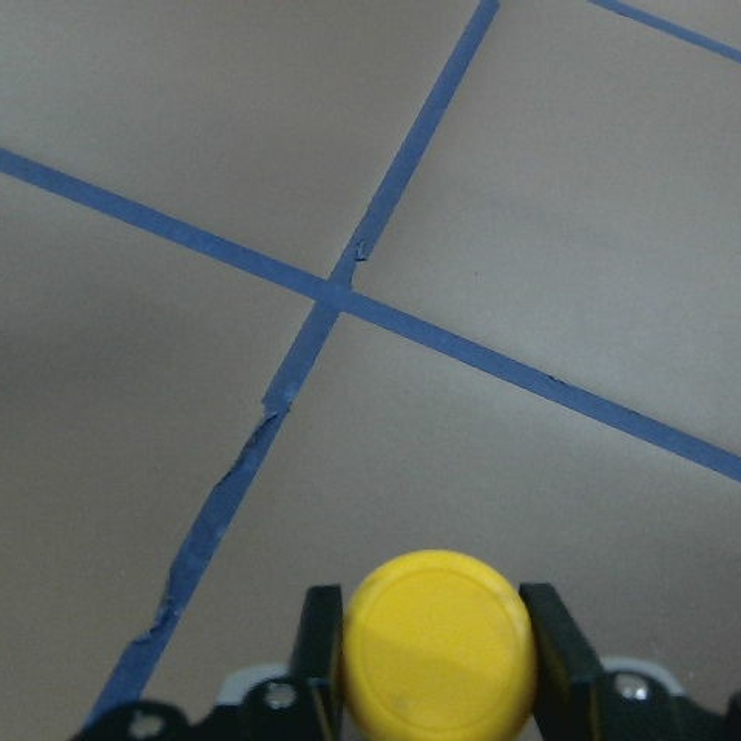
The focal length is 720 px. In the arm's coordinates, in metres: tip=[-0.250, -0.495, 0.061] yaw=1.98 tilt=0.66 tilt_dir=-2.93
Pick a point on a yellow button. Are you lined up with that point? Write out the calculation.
Yellow button: at (440, 659)
Going straight down, the gripper lands at: (429, 629)
Offset right in the image: about -0.003 m
Offset up in the image: about -0.010 m
Image right, in the arm's axes = (cos(yaw), sin(yaw)) = (cos(1.98), sin(1.98)) = (-0.398, 0.917)
Image up, in the arm's axes = (-sin(yaw), cos(yaw)) = (-0.917, -0.398)
Move = offset right * image right + offset up * image up = -0.003 * (-0.398, 0.917) + (-0.010) * (-0.917, -0.398) = (0.010, 0.001) m
Target = tip + move = (-0.250, -0.495) + (0.010, 0.001) = (-0.240, -0.494) m
Length of the move = sqrt(0.010^2 + 0.001^2) = 0.010 m
Lined up (within 0.02 m)? 0.010 < 0.02, so yes
